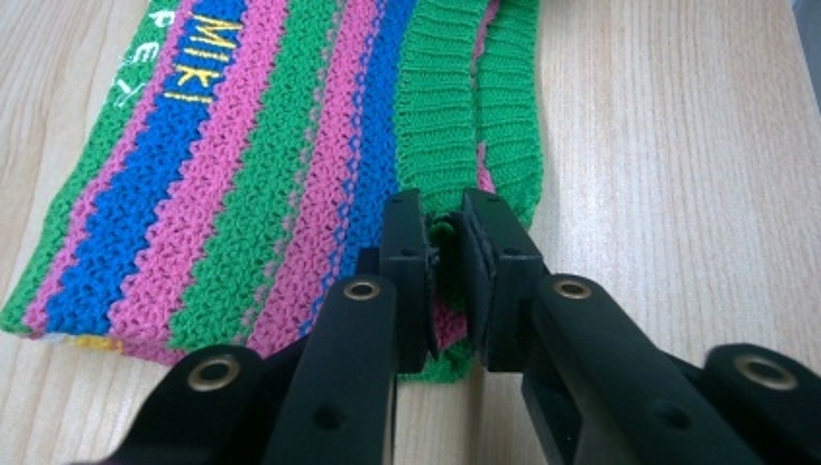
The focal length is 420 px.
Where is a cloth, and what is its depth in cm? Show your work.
Location: (291, 109)
Endpoints: (66, 182), (539, 182)
Apparent span = 539 − 66 = 473 px
Physical span ≈ 12.2 cm
Depth = focal length × physical span ÷ apparent span = 420 × 12.2 ÷ 473 = 10.8 cm
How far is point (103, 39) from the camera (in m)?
0.171
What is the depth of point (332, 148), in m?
0.114
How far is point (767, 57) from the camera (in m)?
0.131
